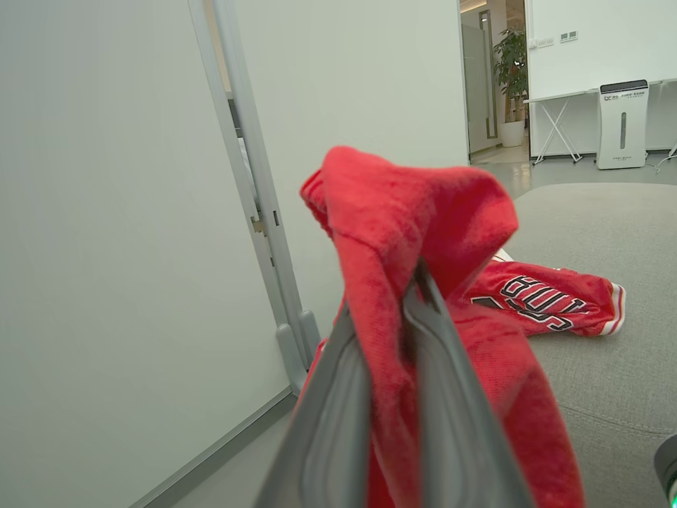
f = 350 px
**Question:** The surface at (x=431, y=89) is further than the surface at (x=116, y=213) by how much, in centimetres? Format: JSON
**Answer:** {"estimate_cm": 52.2}

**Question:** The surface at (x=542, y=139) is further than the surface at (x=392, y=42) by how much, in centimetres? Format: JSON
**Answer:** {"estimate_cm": 213.6}

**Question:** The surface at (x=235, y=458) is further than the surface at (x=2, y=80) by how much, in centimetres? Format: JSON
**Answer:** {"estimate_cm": 30.7}

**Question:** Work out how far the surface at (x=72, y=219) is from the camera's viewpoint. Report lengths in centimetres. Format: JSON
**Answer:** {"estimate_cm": 54.1}

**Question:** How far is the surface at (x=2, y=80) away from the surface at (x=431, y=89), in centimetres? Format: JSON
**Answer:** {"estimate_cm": 103.1}

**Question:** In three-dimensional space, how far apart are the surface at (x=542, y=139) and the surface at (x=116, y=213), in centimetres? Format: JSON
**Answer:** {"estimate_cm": 357.2}

